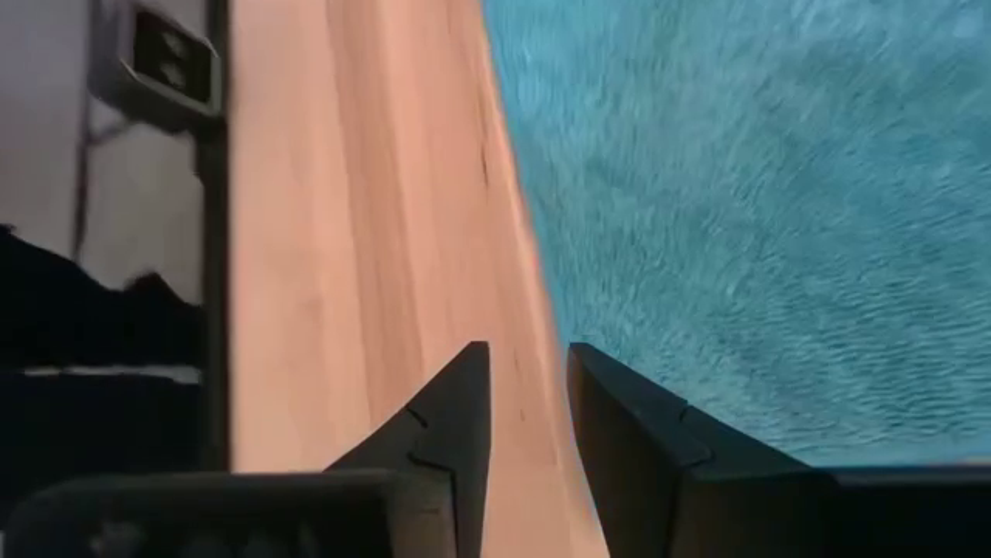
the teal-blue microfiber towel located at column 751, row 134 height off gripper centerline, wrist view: Up: 4.2 cm
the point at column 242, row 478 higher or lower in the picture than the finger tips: Lower
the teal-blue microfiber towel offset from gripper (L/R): Right: 7.2 cm
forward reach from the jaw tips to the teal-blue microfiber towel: 6.9 cm
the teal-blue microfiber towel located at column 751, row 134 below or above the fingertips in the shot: Above
